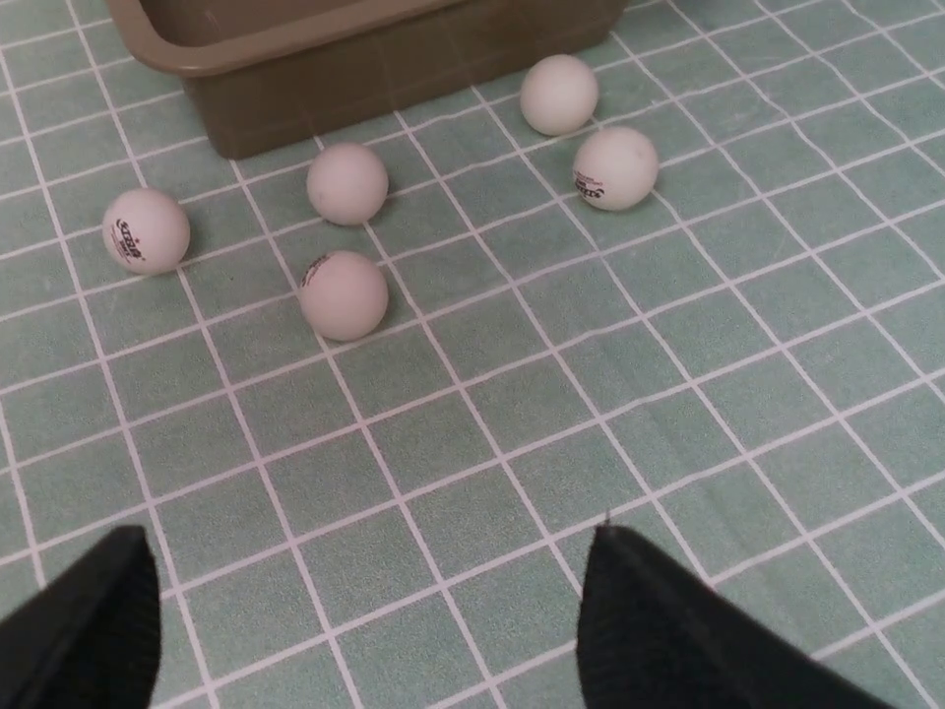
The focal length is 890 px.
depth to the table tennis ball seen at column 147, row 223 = 40.4 centimeters
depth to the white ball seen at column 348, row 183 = 42.2 centimeters
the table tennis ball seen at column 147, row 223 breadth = 3.9 centimeters
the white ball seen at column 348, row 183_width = 3.9 centimeters
